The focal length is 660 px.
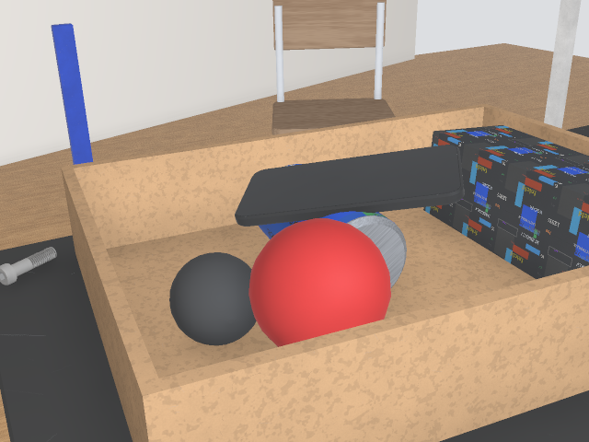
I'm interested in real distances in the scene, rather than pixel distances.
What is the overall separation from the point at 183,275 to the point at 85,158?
2.569m

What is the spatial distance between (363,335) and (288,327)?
67mm

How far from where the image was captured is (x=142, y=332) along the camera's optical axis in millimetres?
422

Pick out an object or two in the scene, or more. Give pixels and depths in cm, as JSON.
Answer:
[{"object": "box", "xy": [547, 202], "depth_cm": 45.1}, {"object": "phone", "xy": [353, 186], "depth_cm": 44.9}, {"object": "ball", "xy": [213, 298], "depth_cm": 37.7}, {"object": "bolt", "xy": [24, 266], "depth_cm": 49.5}]

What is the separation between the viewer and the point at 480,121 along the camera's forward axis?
64.5cm

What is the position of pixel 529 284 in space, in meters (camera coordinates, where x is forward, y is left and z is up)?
(0.328, -0.115, -0.031)

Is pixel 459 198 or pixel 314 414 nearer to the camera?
pixel 314 414

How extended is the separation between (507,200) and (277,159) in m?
0.192

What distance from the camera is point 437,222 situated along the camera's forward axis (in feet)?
1.876

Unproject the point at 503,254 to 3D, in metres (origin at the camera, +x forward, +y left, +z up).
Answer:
(0.497, -0.155, -0.025)

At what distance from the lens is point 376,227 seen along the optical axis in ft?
1.389

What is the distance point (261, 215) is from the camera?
44.4 centimetres

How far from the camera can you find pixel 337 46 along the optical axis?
99.39 inches

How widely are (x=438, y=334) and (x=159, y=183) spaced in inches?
11.76

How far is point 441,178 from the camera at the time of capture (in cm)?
43.2

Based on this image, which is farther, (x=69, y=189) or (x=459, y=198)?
(x=69, y=189)

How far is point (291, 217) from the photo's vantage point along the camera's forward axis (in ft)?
1.443

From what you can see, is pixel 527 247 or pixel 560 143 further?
pixel 560 143
